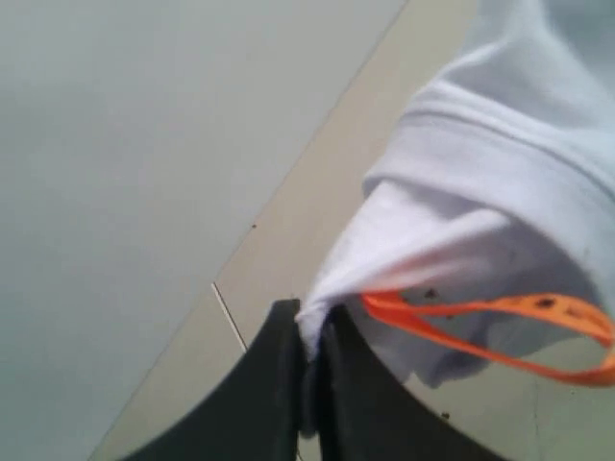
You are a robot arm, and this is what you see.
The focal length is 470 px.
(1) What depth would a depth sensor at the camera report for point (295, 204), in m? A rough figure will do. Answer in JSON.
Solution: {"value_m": 0.70}
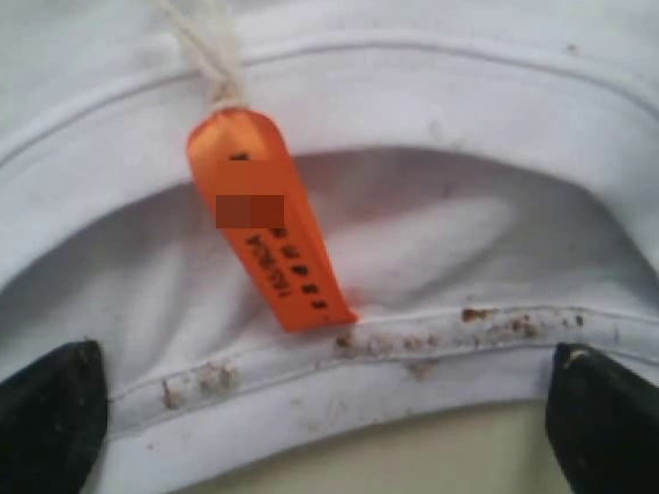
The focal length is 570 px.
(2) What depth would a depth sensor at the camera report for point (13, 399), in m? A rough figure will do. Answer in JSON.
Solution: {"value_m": 0.09}
